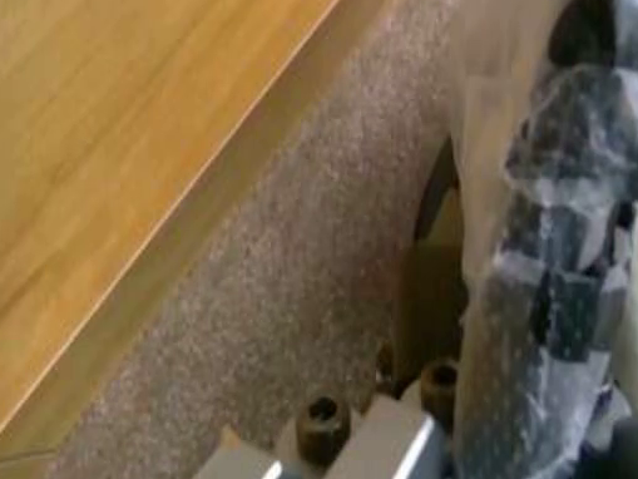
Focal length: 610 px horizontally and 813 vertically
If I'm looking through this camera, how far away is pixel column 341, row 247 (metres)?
It's about 0.332 m away.
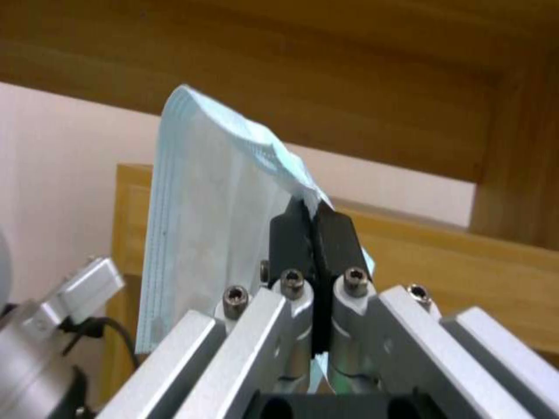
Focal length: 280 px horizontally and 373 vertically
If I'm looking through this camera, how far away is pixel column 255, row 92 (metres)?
It's about 0.603 m away.
